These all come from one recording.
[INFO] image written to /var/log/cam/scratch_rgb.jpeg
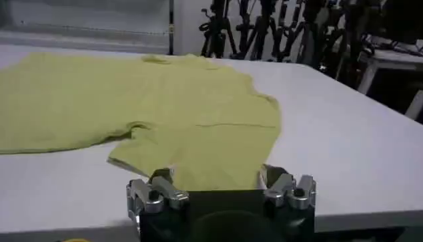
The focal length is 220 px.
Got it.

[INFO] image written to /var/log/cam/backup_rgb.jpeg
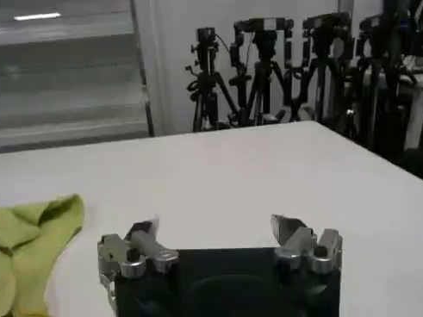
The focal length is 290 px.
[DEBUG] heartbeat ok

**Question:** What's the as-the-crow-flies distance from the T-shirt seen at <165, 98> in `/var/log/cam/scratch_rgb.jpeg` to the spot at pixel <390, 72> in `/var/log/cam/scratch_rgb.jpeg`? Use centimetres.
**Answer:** It comes to 151 centimetres.

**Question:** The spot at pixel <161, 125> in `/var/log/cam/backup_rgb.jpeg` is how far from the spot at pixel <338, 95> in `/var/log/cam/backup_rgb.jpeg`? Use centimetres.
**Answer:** I'd say 90 centimetres.

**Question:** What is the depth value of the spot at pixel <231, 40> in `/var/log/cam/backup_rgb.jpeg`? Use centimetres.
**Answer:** Close to 161 centimetres.

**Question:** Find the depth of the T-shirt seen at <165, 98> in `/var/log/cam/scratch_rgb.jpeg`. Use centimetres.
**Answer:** It's 39 centimetres away.

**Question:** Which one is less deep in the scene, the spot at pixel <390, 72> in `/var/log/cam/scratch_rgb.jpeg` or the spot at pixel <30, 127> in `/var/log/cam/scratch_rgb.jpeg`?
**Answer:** Looks like the spot at pixel <30, 127> in `/var/log/cam/scratch_rgb.jpeg`.

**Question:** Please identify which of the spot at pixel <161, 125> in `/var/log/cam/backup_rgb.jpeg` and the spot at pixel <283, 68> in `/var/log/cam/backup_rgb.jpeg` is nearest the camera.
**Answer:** The spot at pixel <283, 68> in `/var/log/cam/backup_rgb.jpeg` is nearer the lens.

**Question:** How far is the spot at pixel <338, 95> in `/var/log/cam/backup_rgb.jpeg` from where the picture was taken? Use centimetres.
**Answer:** Approximately 121 centimetres.

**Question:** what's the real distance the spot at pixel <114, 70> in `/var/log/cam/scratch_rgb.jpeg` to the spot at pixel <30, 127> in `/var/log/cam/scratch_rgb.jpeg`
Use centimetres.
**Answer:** About 26 centimetres, straight-line.

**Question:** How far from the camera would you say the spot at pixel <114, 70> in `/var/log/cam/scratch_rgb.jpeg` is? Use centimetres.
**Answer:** The depth is 51 centimetres.

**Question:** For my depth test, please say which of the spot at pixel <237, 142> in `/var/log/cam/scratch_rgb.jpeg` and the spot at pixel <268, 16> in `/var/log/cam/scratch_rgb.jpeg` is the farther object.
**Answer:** The spot at pixel <268, 16> in `/var/log/cam/scratch_rgb.jpeg`, I'd say.

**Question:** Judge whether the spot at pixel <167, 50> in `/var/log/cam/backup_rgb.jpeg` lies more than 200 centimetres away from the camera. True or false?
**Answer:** False

